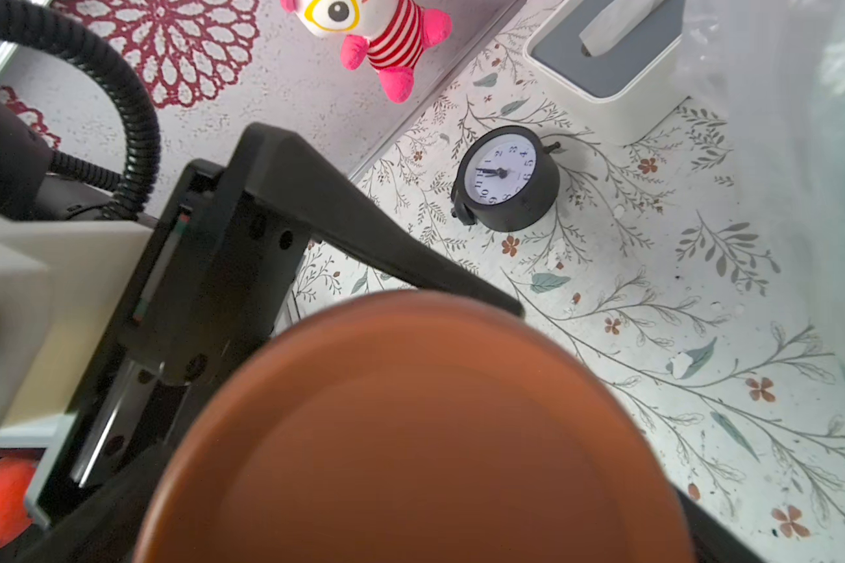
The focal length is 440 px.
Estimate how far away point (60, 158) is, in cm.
15.6
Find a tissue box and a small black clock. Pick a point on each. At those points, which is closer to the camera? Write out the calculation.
Tissue box: pixel (614, 90), depth ≈ 34.1 cm
Small black clock: pixel (507, 187), depth ≈ 38.5 cm
Compare the depths: 34.1 < 38.5
Closer to the camera: tissue box
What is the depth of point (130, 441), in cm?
12.2
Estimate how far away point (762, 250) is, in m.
0.286
